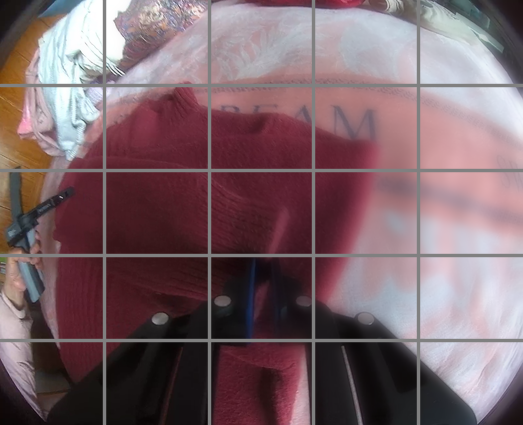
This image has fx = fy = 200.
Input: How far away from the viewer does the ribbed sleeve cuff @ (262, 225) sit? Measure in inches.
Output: Maybe 4.9 inches.
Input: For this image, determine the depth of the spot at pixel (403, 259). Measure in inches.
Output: It's 4.5 inches away.
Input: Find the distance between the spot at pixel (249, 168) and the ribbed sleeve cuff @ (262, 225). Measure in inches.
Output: Best guess: 1.7 inches.
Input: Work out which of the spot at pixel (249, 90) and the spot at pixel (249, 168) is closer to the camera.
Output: The spot at pixel (249, 168), by the look of it.
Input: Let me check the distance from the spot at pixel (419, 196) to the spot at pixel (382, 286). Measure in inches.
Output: Just about 2.9 inches.
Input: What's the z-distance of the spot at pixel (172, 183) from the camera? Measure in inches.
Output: 5.8 inches, roughly.
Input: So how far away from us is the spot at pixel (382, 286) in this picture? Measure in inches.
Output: The camera is 4.6 inches from the spot at pixel (382, 286).
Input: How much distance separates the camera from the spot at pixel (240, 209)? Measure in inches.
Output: Its depth is about 5.2 inches.
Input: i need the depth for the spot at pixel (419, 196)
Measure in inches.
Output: Roughly 4.7 inches.
